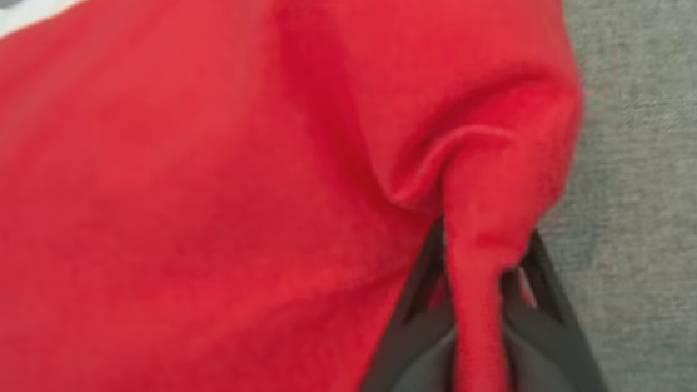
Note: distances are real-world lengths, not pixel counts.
The estimated distance from the spot at [30, 31] to the spot at [597, 28] is 13.6 cm.
The spot at [655, 70] sits 13.0 cm from the camera.
The actual distance between the spot at [635, 109] and the spot at [613, 118] is close to 0.5 cm.
From the camera's viewpoint, the farther of the spot at [31, 28] and the spot at [695, 367] is the spot at [31, 28].
Looking through the camera, the spot at [30, 31] is about 16.2 cm away.
The straight-line distance between the spot at [695, 367] and the spot at [31, 28] is 16.9 cm.
The distance between the camera and the spot at [613, 118] comes out to 13.0 cm.
